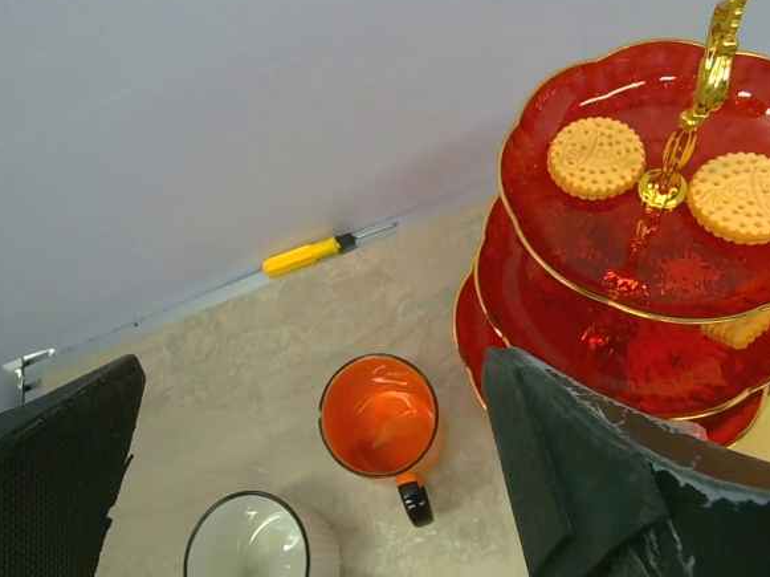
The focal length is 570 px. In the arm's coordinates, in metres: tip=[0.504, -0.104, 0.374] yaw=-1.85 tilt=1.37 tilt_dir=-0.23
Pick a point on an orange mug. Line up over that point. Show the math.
Orange mug: at (379, 417)
Where the gripper would land: (445, 520)
Error right in the picture ≈ -0.049 m
Error up in the picture ≈ 0.083 m
Picture right, in the arm's axes = (cos(yaw), sin(yaw)) = (cos(-1.85), sin(-1.85)) = (-0.276, -0.961)
Picture up, in the arm's axes = (-sin(yaw), cos(yaw)) = (0.961, -0.276)
Move = error right × picture right + error up × picture up = -0.049 × (-0.276, -0.961) + 0.083 × (0.961, -0.276) = (0.093, 0.024) m
Goal = tip + move = (0.504, -0.104) + (0.093, 0.024) = (0.597, -0.080) m
Distance to move = √(0.093² + 0.024²) = 0.096 m
Lined up to begin with (within 0.02 m)? 0.096 ≥ 0.02, so no
